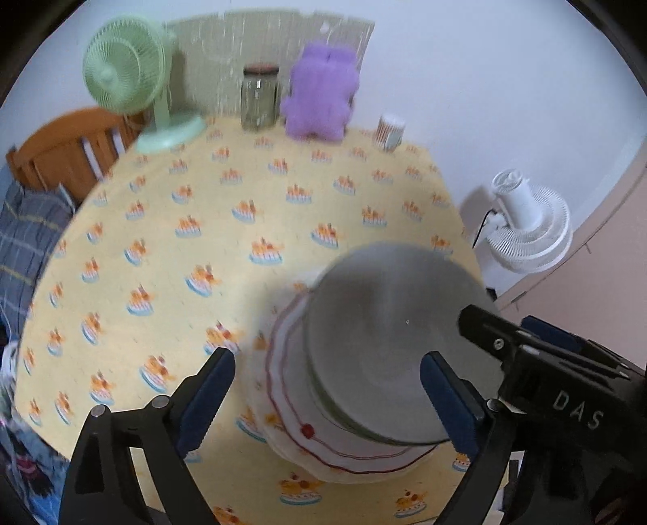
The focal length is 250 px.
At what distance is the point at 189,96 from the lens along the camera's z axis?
40.8cm

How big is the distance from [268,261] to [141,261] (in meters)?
0.17

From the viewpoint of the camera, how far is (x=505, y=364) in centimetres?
8.9

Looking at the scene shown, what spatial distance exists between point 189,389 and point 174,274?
224 millimetres

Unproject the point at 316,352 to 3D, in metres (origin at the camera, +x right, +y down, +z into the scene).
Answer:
(-0.005, 0.034, 0.116)

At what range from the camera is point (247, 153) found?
0.39 meters

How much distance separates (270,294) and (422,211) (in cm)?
28.7

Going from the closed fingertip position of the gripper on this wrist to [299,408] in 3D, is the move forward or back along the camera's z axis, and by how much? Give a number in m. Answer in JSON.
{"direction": "forward", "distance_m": 0.037}

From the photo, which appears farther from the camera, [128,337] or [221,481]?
[128,337]

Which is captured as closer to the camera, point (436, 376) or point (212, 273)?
point (436, 376)

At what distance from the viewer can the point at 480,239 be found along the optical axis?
23.77 inches

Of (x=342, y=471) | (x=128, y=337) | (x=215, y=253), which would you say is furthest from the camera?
(x=215, y=253)

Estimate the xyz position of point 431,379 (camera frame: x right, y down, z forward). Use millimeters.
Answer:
(46, 42, 95)

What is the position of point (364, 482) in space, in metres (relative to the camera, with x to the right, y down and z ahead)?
(0.030, 0.159, 0.148)

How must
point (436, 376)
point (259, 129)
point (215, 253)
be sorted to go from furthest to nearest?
point (259, 129)
point (215, 253)
point (436, 376)

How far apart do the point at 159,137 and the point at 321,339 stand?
1.747 feet

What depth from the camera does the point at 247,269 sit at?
27.2 centimetres

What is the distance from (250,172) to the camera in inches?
14.14

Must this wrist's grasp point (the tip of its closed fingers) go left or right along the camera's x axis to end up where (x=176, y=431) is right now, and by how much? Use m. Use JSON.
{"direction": "left", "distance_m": 0.046}

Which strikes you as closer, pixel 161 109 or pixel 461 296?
pixel 461 296

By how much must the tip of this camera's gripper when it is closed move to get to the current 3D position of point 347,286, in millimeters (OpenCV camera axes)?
(13, -32, 19)

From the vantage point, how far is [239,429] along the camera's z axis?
0.19 m

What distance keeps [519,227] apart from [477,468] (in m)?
0.69

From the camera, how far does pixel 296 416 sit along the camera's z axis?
6.45 inches

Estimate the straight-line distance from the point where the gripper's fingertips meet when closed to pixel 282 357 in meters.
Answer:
0.07

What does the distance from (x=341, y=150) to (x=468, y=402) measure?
472mm

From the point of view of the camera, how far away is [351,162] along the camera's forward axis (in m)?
0.42
